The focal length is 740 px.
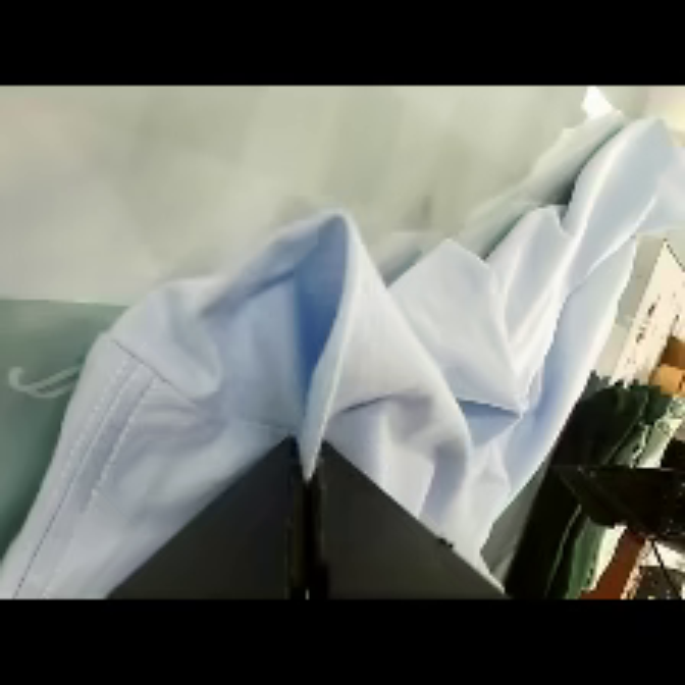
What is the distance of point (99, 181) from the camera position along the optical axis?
0.16 meters

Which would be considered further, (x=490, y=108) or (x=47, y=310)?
(x=490, y=108)

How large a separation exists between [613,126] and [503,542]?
0.42m

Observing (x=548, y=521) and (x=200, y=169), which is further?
(x=548, y=521)

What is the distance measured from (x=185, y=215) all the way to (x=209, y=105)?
0.091 feet

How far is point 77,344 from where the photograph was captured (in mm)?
175

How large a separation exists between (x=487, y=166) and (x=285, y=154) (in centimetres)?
15.3

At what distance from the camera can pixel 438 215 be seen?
1.025ft

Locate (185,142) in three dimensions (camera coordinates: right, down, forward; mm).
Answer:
(-33, -52, 179)

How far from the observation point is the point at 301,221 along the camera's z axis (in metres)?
0.23

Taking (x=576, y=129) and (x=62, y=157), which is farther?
(x=576, y=129)

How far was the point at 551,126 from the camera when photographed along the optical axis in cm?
38.6

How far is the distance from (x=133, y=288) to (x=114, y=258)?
0.01 meters

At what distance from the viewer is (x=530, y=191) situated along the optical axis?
1.295 feet

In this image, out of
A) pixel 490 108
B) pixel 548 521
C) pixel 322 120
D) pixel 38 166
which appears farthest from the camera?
pixel 548 521

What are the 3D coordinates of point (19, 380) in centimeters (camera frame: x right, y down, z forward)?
(-6.7, 0.6, 16.5)

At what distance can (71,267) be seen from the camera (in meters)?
0.17

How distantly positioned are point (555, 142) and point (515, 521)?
45.0cm

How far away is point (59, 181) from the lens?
154 mm

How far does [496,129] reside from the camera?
0.33 m

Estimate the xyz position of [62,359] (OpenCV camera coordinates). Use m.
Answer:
(-0.060, 0.001, 0.173)

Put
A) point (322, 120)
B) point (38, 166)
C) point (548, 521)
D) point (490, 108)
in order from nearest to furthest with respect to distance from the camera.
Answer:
point (38, 166)
point (322, 120)
point (490, 108)
point (548, 521)

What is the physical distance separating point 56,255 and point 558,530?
0.79 m
